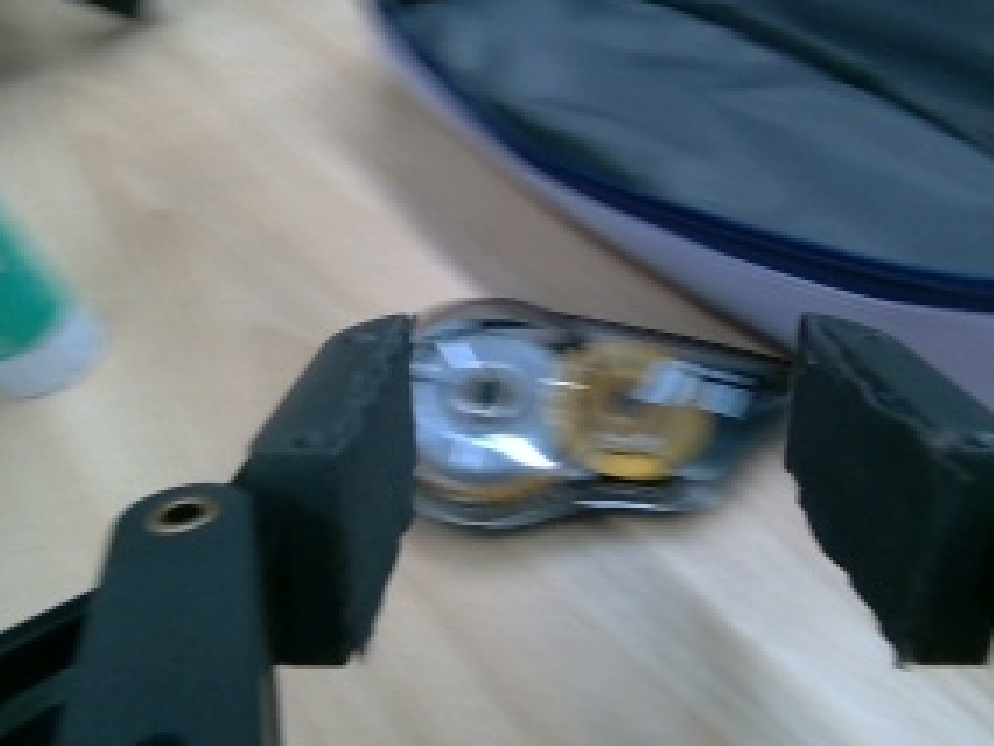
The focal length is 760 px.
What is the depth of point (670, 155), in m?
0.198
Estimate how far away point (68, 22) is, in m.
0.282
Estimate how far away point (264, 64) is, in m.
0.256
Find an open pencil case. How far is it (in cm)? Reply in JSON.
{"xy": [852, 117], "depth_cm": 20.6}
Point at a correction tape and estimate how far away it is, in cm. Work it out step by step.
Pixel: (589, 415)
Endpoints: (600, 320), (600, 509)
Size in pixels = 509 - 320 = 189 px
True size ~ 4.0 cm
Depth = focal length * true size / size in pixels = 760 * 4.0 / 189 = 16.1 cm
